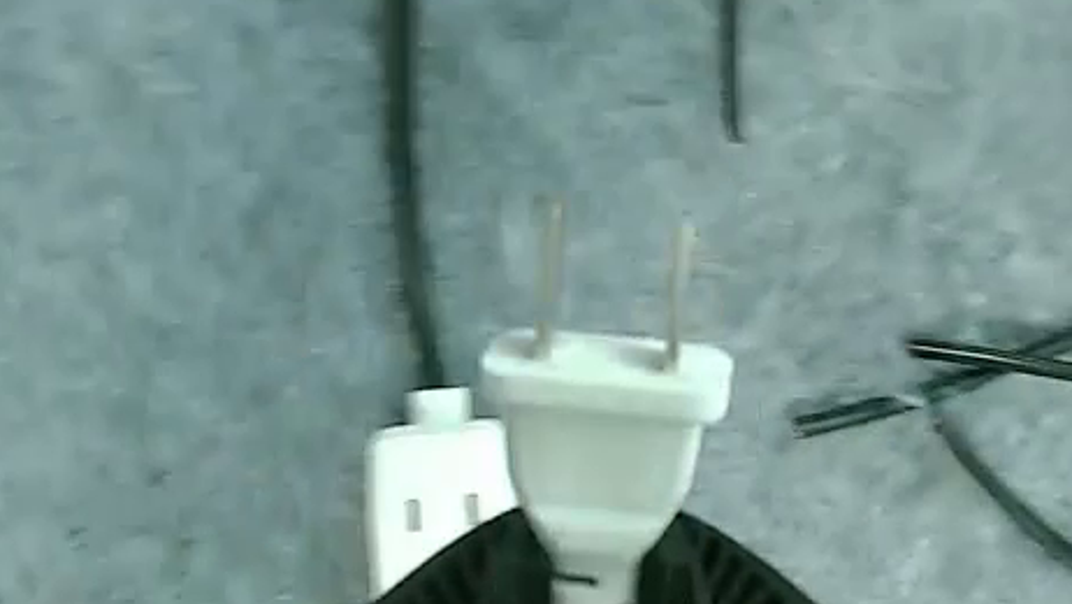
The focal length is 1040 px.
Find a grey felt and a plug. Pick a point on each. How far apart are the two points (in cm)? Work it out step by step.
Grey felt: at (1066, 19), depth ≈ 25.1 cm
Plug: at (606, 414), depth ≈ 11.8 cm
Difference across the image ≈ 13.2 cm
Depth difference = 25.1 - 11.8 = 13.3 cm
Straight-line distance = √(difference across the image² + depth difference²) = √(13.2² + 13.3²) = 18.7 cm
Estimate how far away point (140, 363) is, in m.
0.220
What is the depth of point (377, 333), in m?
0.227
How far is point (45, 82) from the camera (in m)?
0.217
